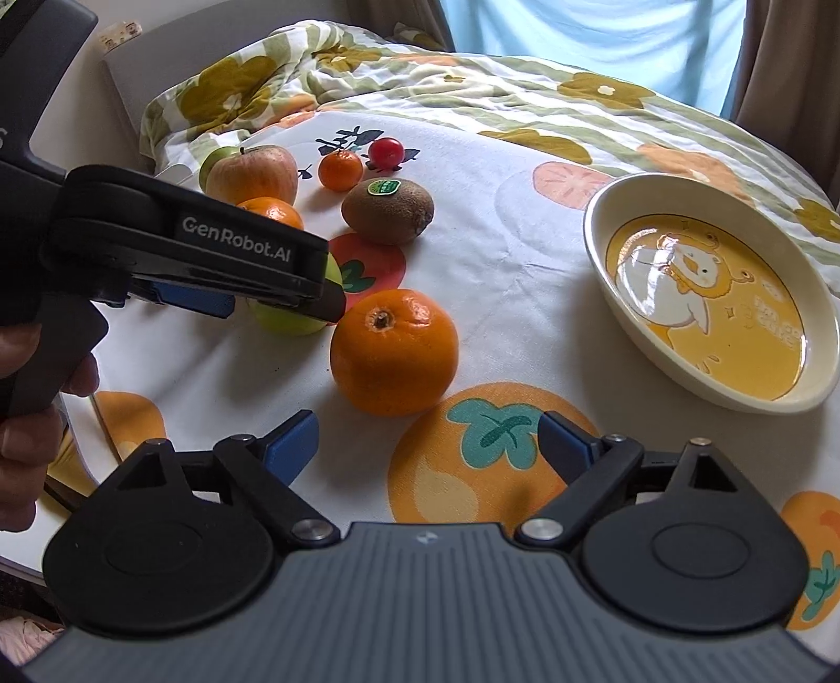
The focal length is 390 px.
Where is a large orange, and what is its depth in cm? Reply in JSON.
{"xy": [395, 344], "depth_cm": 15.4}
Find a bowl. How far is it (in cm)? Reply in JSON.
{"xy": [704, 283], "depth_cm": 20.5}
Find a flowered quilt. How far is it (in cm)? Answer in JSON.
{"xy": [613, 126], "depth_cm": 74.2}
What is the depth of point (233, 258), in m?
0.09
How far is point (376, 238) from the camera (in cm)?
24.4
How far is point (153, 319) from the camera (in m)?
0.23
